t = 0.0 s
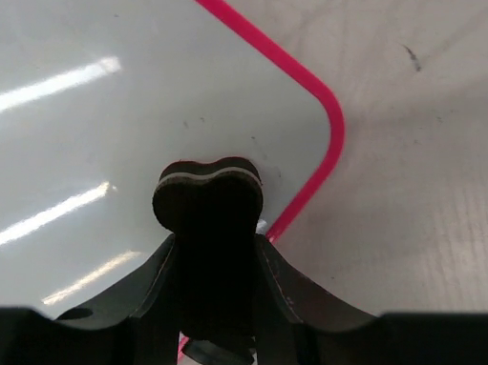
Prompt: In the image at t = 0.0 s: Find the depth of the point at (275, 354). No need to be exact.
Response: 8 centimetres.

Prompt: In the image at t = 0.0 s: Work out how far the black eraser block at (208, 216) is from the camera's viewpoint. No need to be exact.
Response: 13 centimetres.

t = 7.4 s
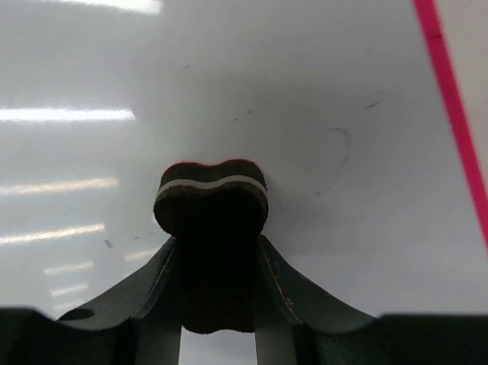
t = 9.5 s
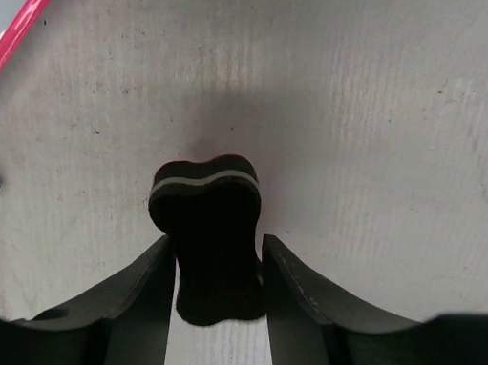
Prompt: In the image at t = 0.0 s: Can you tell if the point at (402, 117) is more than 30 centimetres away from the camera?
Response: No.

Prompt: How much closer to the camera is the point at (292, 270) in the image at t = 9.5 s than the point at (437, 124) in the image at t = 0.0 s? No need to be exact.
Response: 6 centimetres.

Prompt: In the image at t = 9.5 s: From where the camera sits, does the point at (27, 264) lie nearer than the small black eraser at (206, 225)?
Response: No.

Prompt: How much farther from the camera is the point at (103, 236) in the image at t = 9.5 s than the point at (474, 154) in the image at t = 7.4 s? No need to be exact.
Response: 5 centimetres.

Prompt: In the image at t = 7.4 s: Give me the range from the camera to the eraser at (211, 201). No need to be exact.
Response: 13 centimetres.

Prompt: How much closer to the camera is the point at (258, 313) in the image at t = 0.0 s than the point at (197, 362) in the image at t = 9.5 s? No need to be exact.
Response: 10 centimetres.

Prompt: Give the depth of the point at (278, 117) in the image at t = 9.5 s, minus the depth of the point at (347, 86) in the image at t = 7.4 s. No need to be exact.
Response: 3 centimetres.

